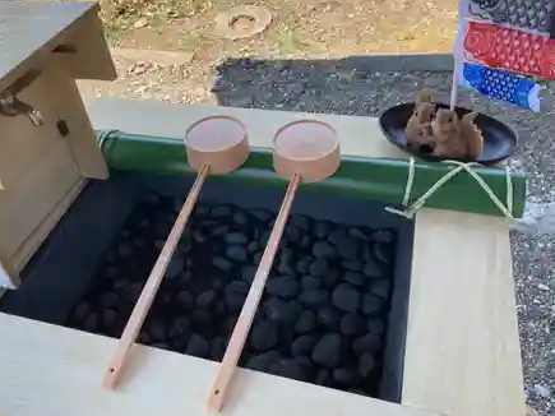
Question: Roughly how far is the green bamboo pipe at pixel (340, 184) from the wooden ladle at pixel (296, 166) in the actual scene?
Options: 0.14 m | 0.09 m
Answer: 0.09 m

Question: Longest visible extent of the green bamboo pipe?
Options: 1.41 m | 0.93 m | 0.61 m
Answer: 0.61 m

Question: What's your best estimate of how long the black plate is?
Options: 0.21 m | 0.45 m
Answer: 0.21 m

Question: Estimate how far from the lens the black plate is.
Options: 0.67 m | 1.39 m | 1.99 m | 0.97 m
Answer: 1.39 m

